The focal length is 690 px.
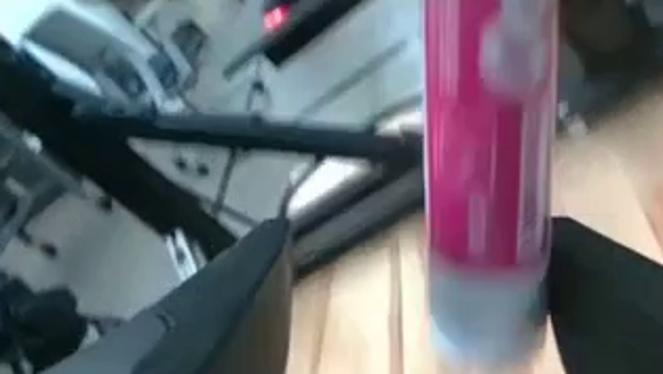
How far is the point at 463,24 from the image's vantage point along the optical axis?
75mm

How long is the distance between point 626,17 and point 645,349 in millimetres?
444

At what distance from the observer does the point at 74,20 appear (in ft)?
10.29

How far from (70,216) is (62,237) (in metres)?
0.13

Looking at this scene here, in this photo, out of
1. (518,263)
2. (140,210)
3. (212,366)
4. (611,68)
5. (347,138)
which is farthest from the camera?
(140,210)

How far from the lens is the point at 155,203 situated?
55.9 centimetres

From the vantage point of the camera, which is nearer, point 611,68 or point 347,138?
point 611,68

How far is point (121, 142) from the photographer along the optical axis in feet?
1.73

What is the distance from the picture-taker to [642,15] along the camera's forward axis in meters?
0.47

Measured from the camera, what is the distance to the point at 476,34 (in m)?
0.07

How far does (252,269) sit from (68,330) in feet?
2.20

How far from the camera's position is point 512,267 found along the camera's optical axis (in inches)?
3.50

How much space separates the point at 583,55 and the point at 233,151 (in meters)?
0.27

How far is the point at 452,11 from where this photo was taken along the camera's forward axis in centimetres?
7.5

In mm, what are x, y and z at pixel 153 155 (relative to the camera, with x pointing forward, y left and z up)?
(541, 140, 26)

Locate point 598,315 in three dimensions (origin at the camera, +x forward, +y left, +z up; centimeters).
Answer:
(8.7, -3.4, -1.6)

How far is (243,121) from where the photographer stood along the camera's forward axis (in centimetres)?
50.6

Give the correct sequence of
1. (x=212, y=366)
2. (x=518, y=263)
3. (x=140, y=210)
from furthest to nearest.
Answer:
(x=140, y=210) → (x=518, y=263) → (x=212, y=366)

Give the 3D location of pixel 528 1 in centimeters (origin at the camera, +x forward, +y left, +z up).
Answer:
(7.3, -2.2, 2.0)

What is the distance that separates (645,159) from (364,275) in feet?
0.76

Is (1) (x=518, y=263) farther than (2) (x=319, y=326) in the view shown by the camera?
No

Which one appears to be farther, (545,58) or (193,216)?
(193,216)

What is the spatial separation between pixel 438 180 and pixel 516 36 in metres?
0.02
